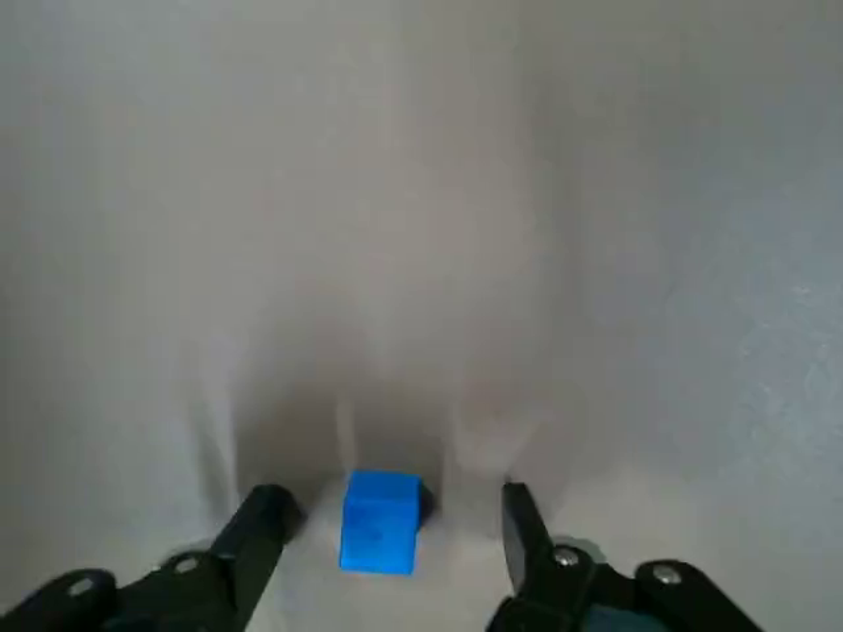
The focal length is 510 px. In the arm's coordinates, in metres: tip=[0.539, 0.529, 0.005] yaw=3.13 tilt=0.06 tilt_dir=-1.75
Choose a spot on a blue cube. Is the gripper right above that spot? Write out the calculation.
Blue cube: at (381, 523)
Spot straight below the gripper: (395, 496)
Gap right in the image ≈ -0.002 m
Gap up in the image ≈ 0.004 m
Image right, in the arm's axes = (cos(yaw), sin(yaw)) = (cos(3.13), sin(3.13)) = (-1.000, 0.012)
Image up, in the arm's axes = (-sin(yaw), cos(yaw)) = (-0.012, -1.000)
Move = gap right × image right + gap up × image up = -0.002 × (-1.000, 0.012) + 0.004 × (-0.012, -1.000) = (0.002, -0.004) m
New position = tip + move = (0.539, 0.529) + (0.002, -0.004) = (0.541, 0.525) m
Length of the move = √(0.002² + (-0.004)²) = 0.004 m
Lined up (within 0.02 m)? 0.004 < 0.02, so yes
